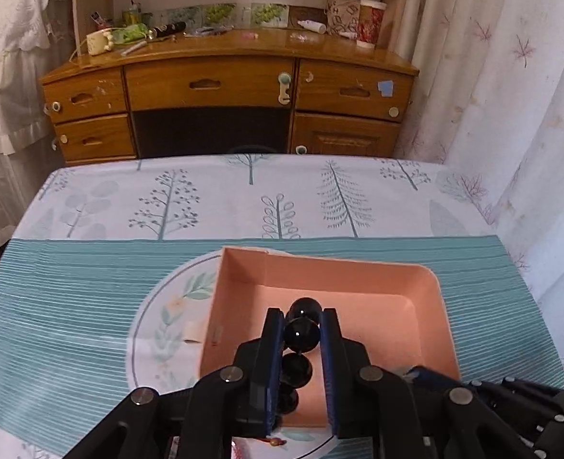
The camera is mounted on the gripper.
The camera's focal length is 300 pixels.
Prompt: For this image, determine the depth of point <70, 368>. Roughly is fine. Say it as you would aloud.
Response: Nineteen centimetres.

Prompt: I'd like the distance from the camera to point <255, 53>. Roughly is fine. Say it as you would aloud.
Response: Sixty-eight centimetres.

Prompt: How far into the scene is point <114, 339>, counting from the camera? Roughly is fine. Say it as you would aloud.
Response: Twenty-one centimetres.

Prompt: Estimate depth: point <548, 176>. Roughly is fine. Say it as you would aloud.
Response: Thirty-two centimetres.

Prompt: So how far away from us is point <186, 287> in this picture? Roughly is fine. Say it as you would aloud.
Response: Twenty-six centimetres.

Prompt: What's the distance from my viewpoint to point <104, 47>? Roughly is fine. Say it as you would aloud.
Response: Seventy-two centimetres.

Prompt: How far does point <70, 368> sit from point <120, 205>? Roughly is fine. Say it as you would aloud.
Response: Twenty centimetres.

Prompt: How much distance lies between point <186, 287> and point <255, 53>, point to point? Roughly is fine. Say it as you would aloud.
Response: Sixty-six centimetres.

